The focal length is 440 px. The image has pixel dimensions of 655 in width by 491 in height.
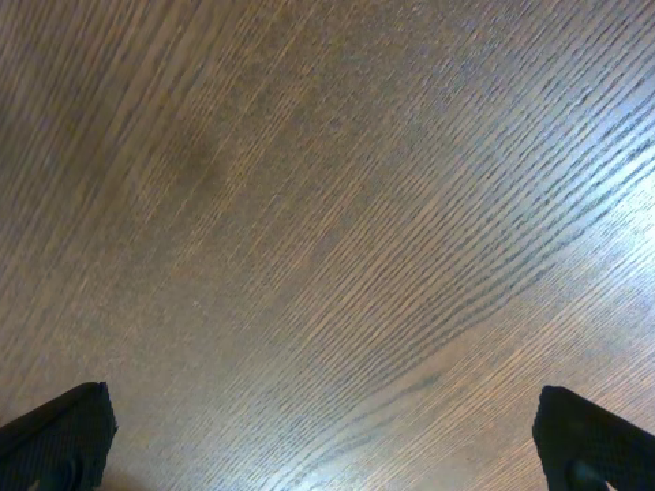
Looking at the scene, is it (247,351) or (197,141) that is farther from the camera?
(247,351)

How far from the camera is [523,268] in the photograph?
0.654 feet

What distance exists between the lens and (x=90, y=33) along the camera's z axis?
163 millimetres

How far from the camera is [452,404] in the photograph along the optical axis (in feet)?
0.76

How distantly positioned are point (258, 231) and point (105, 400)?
109mm

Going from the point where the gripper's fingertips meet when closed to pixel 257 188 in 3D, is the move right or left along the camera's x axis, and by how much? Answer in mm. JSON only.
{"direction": "left", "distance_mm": 28}

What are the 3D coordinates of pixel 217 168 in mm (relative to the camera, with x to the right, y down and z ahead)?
(-46, -32, 182)

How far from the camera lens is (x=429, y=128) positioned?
0.18 meters

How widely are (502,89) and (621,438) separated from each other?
0.14m

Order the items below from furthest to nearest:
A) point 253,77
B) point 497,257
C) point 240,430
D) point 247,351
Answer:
point 240,430, point 247,351, point 497,257, point 253,77

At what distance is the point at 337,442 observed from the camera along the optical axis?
0.24m

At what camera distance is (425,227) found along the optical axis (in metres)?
0.19

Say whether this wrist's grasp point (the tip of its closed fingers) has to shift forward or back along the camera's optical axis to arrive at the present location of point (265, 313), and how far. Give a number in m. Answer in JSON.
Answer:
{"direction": "forward", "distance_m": 0.114}

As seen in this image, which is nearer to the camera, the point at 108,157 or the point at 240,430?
the point at 108,157

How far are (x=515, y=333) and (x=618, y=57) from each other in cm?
12.3

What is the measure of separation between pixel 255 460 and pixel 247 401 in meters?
0.04

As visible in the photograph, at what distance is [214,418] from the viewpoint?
0.24 meters

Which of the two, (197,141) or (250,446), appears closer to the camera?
(197,141)

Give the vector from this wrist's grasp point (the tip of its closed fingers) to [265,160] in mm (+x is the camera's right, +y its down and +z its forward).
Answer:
(-24, -69, 86)

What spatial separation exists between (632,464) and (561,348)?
165 millimetres

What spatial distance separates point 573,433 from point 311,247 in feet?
0.43

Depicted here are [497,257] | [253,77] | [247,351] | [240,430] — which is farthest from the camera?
[240,430]

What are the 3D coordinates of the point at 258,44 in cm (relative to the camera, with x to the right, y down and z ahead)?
(-2.6, -7.5, 16.4)

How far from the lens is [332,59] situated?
166mm

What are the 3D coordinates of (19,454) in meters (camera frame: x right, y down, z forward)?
(-0.047, 0.032, 0.066)

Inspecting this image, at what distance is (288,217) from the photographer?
0.19 m

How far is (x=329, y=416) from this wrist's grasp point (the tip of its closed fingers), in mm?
150
